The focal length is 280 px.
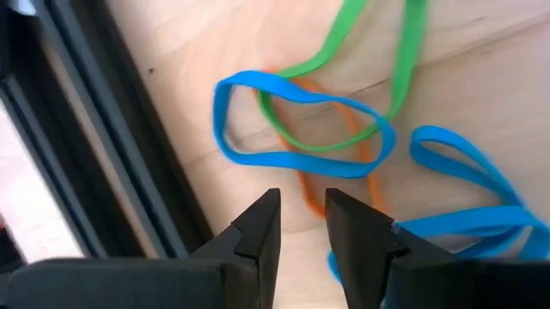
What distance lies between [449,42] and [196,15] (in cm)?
9.1

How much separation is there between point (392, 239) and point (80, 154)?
0.152 m

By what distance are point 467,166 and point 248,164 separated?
7.7 centimetres

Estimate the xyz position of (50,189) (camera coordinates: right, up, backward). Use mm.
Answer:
(-122, -17, -148)

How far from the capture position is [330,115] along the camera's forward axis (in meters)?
0.101

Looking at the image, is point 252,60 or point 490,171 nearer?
point 490,171

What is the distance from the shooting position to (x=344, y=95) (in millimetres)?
98

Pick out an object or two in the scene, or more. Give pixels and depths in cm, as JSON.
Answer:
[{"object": "black frame rail", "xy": [79, 153], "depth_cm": 14.3}]

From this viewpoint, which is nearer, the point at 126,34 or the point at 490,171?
the point at 490,171

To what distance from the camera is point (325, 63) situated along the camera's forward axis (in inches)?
3.81

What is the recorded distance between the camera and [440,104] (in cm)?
8.8

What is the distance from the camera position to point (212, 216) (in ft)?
0.441

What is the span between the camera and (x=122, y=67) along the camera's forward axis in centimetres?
12.3

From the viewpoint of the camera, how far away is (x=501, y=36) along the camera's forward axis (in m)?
0.078

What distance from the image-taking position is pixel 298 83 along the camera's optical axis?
0.335 feet

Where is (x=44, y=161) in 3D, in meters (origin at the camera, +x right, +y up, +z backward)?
(-0.123, -0.002, -0.145)

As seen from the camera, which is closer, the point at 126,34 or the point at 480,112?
the point at 480,112

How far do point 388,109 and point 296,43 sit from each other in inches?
1.56
